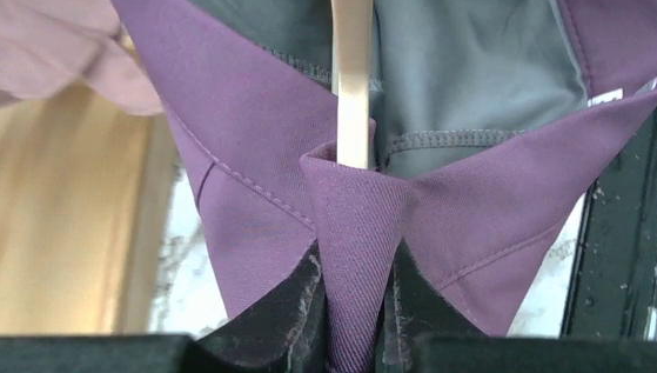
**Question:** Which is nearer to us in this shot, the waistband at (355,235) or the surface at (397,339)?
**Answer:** surface at (397,339)

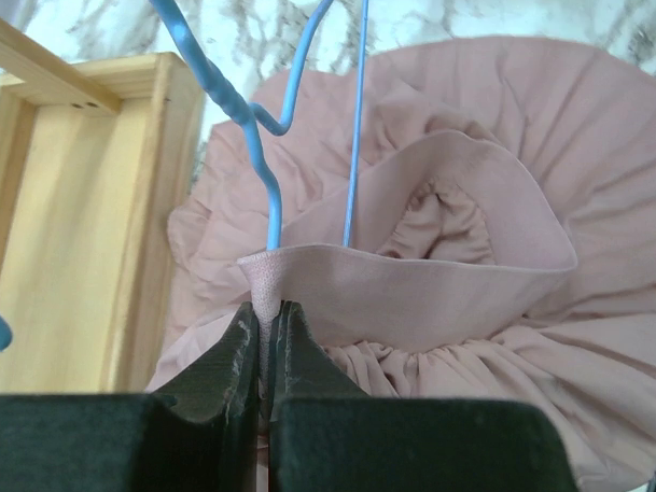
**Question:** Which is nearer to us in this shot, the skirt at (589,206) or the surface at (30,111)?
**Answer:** skirt at (589,206)

